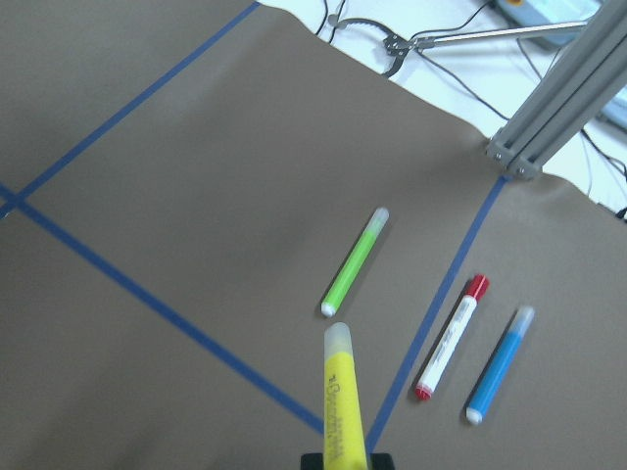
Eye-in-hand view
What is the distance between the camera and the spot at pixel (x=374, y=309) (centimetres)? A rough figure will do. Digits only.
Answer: 45
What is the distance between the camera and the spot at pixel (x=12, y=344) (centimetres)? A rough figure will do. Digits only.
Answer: 38
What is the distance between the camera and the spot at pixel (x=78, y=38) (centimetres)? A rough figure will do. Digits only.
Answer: 54
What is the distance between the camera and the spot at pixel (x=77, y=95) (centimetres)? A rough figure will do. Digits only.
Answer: 51
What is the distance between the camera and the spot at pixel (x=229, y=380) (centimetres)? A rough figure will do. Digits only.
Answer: 40
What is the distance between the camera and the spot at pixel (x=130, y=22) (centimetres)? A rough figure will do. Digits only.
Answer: 57
